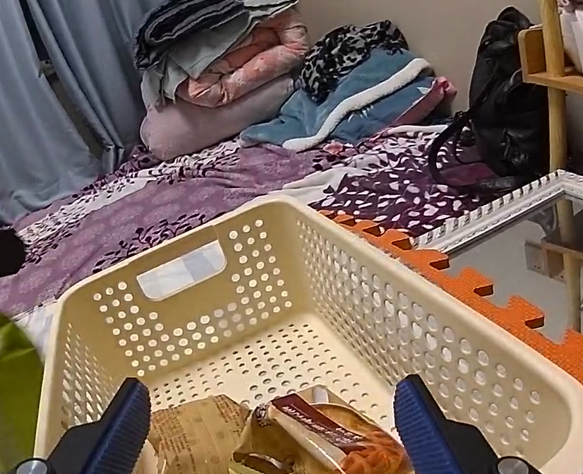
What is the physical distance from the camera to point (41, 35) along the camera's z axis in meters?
1.264

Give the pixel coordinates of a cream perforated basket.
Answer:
[204,263]

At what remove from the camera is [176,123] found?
1375mm

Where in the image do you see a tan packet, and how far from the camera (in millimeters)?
(197, 461), 201 millimeters

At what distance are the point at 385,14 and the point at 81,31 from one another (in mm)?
1086

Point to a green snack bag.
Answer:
(3,398)

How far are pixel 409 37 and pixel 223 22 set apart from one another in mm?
563

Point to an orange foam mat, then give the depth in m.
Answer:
(518, 305), 0.304 m

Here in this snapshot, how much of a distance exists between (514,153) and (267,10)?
0.930m

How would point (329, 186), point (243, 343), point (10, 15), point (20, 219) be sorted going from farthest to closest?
point (20, 219), point (10, 15), point (329, 186), point (243, 343)

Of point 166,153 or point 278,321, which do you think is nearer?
point 278,321

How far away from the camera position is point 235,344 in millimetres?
352

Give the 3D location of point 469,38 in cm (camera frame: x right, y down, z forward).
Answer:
(44.9, -50.6, 95.4)

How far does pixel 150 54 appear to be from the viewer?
1.229 metres

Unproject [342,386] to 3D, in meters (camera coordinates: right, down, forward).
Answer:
(0.035, 0.100, 0.279)

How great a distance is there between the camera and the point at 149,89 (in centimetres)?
142.8

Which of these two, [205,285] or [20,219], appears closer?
[205,285]

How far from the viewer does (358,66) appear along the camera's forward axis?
3.878 ft

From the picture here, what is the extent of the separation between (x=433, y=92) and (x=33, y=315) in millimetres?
1105

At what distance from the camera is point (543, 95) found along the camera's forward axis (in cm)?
62.1

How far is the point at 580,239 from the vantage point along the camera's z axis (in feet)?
1.236
